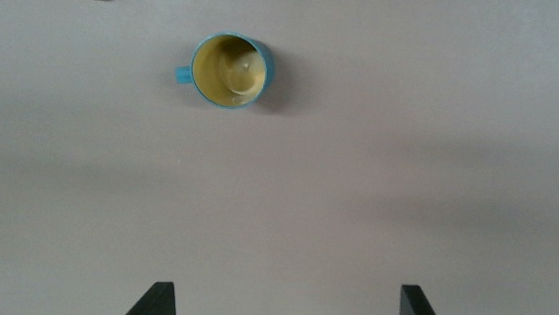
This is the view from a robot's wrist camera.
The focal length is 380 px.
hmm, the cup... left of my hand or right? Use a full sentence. The lateral correction needed for the cup is to the left.
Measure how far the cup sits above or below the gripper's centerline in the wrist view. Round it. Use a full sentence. In tool coordinates, the vertical delta from the gripper's pointing axis to the cup is 13cm up.
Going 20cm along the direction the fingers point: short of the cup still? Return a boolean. True
